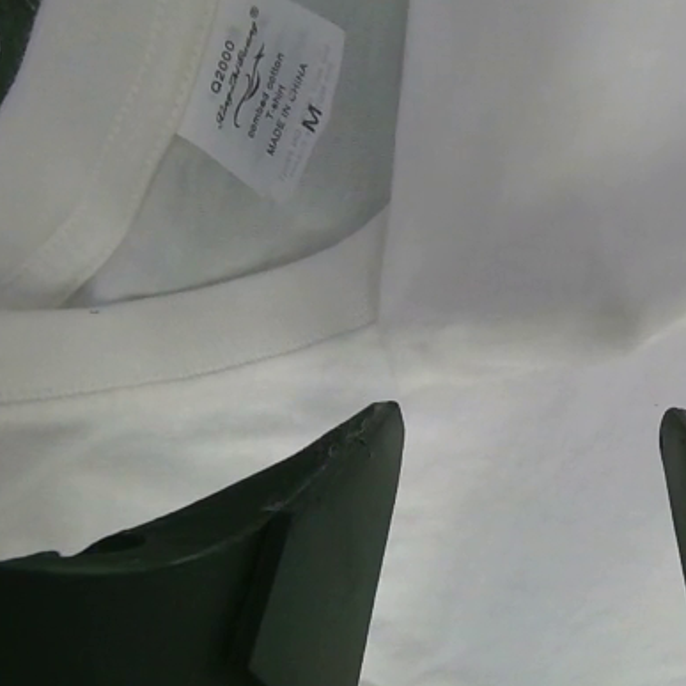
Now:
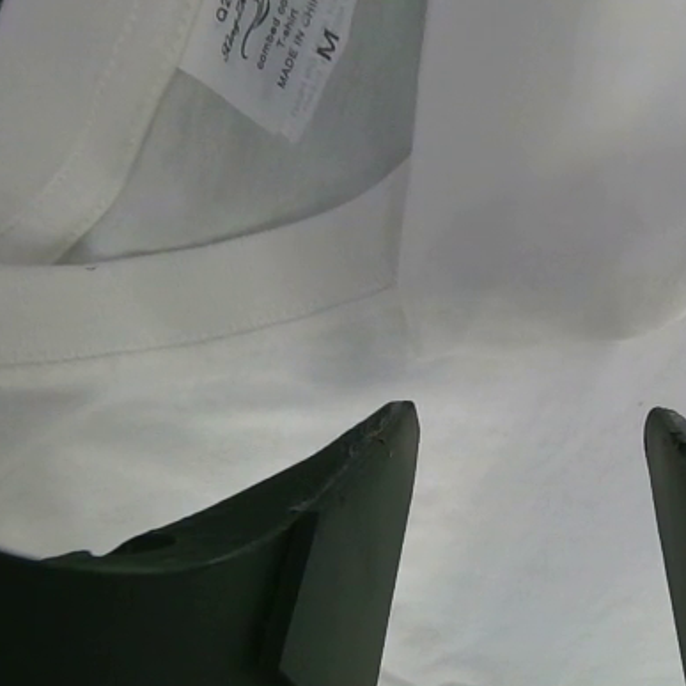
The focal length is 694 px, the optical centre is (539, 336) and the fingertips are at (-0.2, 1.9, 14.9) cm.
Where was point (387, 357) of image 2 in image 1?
[370, 387]
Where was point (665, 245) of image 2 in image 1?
[631, 278]
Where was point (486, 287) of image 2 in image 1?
[464, 319]
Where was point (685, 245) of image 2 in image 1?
[648, 279]
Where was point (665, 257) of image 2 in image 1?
[631, 290]
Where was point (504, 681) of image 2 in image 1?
out of view
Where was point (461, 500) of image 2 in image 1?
[444, 519]
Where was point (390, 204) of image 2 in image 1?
[372, 247]
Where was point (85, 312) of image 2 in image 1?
[88, 352]
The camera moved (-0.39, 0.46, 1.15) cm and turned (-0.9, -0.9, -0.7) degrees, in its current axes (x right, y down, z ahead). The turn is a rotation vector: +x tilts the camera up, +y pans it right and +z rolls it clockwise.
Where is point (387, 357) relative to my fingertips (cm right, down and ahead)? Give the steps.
In image 1: (370, 387)
Lens distortion: small
Corrected for the turn = (370, 387) rotated by (0.9, 0.9, 0.7) degrees = (381, 374)
Parallax in y = 374 - 357 = 17 px
Pixels from centre = 374 - 336 = 38 px
Depth = (focal length * move down - pixels from centre * move ahead) / parallax = (694 * 0.46 - 38 * 1.15) / 17 = (319.24 - 43.7) / 17 = 275.54 / 17 = 16.2 cm
Right of the camera = (x - centre x) * depth / focal length = (387 - 539) * 16.2 / 694 = -3.5 cm
Down from the camera = (y - centre y) * depth / focal length = (357 - 336) * 16.2 / 694 = 0.5 cm
From the fingertips = (right, down, depth) - fingertips = (-3.5, 0.5, 16.2) - (-0.2, 1.9, 14.9) = (-3.3, -1.4, 1.3) cm
Would the fingertips close on that exact spot? no
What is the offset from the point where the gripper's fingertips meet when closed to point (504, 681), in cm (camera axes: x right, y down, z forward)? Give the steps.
In image 1: out of view, so can't triangulate
Estimated depth: about 23.2 cm
Right of the camera: about -1.2 cm
Down from the camera: about 11.7 cm
From the fingertips = (right, down, depth) - fingertips = (-1.2, 11.7, 23.2) - (-0.2, 1.9, 14.9) = (-1.0, 9.8, 8.3) cm
Would the fingertips close on that exact spot? no
